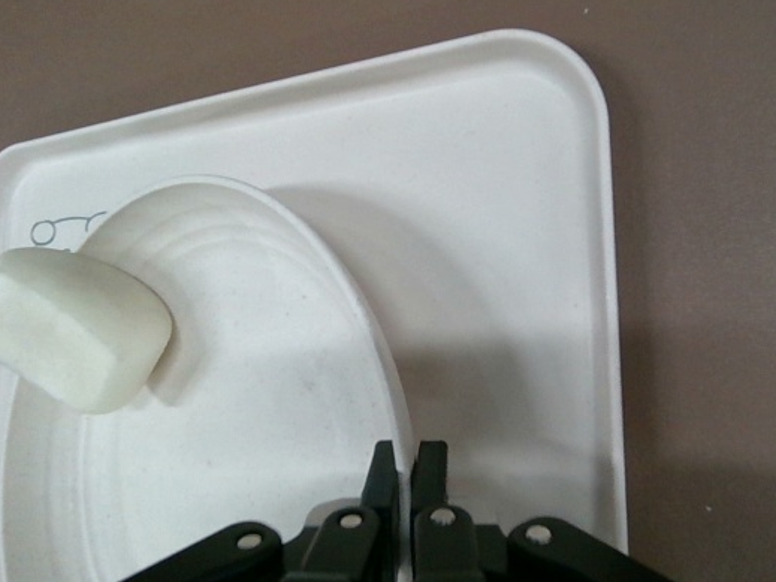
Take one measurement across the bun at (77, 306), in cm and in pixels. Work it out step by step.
Physical span ≈ 4.5 cm
Edge pixels: (32, 383), (103, 262)
Apparent span = √((103 − 32)² + (383 − 262)²) = 140 px
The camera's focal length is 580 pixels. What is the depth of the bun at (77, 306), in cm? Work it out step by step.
Depth = focal length × physical span ÷ apparent span = 580 × 4.5 ÷ 140 = 18.6 cm
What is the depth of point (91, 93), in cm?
27.1
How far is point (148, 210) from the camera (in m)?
0.197
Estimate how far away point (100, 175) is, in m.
0.254
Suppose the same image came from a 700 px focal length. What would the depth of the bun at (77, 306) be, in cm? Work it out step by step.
Depth = focal length × physical span ÷ apparent span = 700 × 4.5 ÷ 140 = 22.5 cm
